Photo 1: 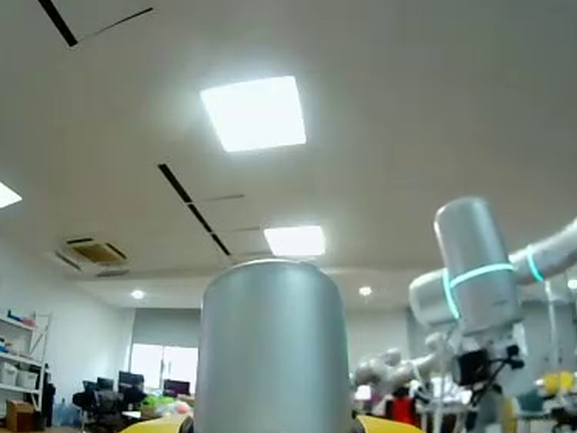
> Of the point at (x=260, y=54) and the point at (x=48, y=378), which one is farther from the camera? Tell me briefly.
the point at (x=48, y=378)
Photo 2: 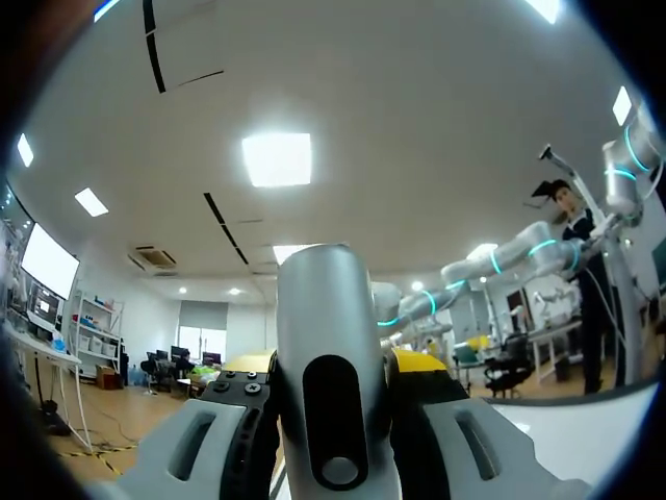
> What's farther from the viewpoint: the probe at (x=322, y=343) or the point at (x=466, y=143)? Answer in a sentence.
The more distant is the point at (x=466, y=143).
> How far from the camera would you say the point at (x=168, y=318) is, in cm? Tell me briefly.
Looks like 419 centimetres.
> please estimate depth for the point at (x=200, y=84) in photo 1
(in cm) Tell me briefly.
Depth: 189 centimetres.
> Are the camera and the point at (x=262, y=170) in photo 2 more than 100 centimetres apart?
Yes
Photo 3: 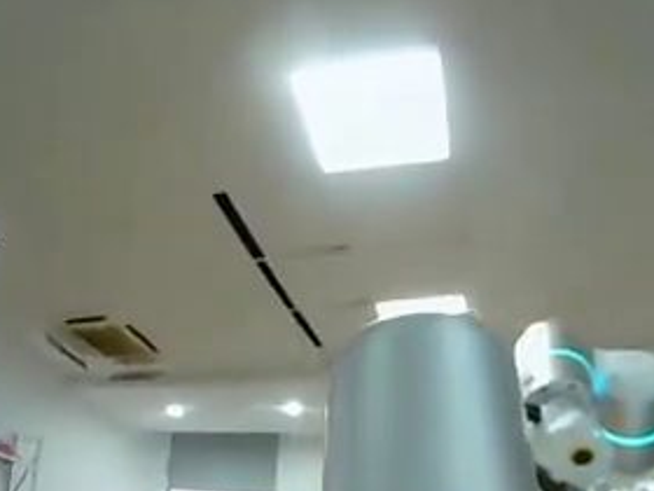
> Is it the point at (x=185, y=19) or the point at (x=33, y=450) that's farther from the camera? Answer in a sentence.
I'd go with the point at (x=33, y=450).
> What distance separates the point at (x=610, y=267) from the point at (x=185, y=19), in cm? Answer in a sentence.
It comes to 276 centimetres.
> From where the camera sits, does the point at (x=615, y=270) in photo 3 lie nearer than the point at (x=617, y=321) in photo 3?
Yes
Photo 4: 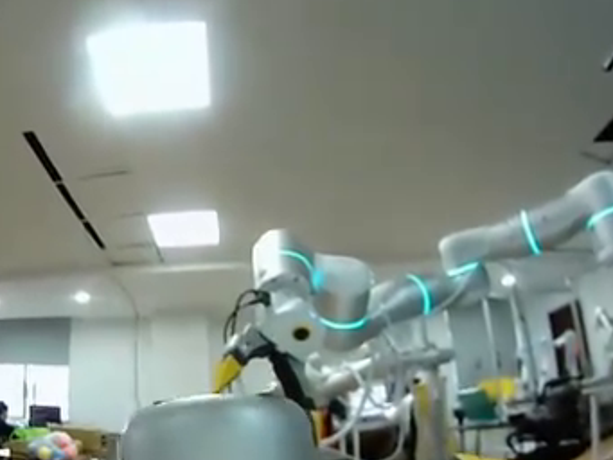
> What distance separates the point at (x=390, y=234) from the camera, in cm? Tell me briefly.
402 centimetres or so.
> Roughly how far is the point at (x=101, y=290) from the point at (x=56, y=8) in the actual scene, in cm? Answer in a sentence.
I get 353 centimetres.
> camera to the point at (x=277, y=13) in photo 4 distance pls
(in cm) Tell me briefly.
Estimated at 168 centimetres.
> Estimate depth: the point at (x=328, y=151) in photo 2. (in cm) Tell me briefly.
Depth: 183 centimetres.
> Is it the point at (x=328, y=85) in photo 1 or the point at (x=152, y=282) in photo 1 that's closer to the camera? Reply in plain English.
The point at (x=328, y=85) in photo 1, by the look of it.
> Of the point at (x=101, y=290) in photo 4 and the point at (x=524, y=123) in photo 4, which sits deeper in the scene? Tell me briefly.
Probably the point at (x=101, y=290) in photo 4.
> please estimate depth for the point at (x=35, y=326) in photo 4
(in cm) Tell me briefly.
416 centimetres, roughly.
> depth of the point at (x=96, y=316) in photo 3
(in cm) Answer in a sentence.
The point at (x=96, y=316) in photo 3 sits about 366 centimetres away.
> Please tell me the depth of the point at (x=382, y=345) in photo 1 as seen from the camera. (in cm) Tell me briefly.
Somewhere near 457 centimetres.
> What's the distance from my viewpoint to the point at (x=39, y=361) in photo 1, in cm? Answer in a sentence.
It's roughly 340 centimetres from the lens.
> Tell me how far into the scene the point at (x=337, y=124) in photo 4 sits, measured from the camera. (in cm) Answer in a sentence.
It's about 249 centimetres away.
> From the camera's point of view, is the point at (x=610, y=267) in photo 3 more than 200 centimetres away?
Yes
